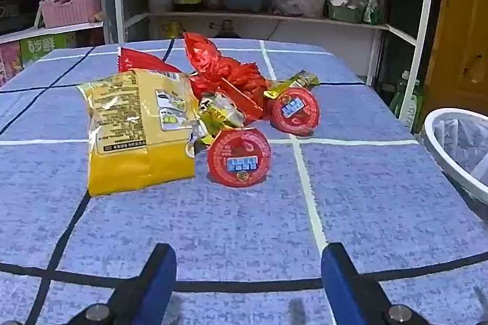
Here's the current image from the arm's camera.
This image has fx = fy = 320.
Which of the yellow bag located at (x=140, y=112) or the round red foil lid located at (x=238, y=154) would a compact lightbox less easily hold for photographing?
[A] the round red foil lid
[B] the yellow bag
B
Should someone behind the camera, looking the same way, grab the yellow bag located at (x=140, y=112) with their left or right hand to avoid reaching across their body?
[A] left
[B] right
A
At the same distance, could all of the round red foil lid be captured in a frame sized to just contain the yellow bag located at (x=140, y=112)?
[A] no
[B] yes
B
In normalised coordinates running from -1 at the left edge to +1 at the right edge, is the yellow bag located at (x=140, y=112)'s horizontal coordinate positive or negative?
[A] positive
[B] negative
B
